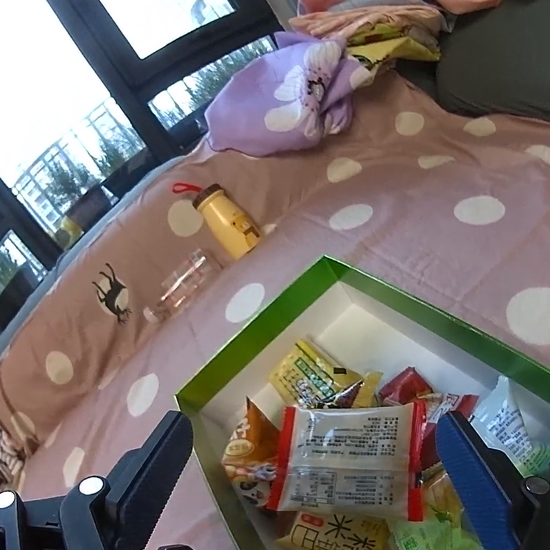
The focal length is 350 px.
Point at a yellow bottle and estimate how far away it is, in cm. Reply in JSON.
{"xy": [229, 223], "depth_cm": 55.7}
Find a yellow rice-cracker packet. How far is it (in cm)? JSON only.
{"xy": [338, 542], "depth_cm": 18.4}
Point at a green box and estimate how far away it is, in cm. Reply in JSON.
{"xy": [257, 329], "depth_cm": 31.7}
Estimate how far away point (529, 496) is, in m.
0.062
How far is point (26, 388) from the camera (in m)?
0.523
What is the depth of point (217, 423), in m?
0.329
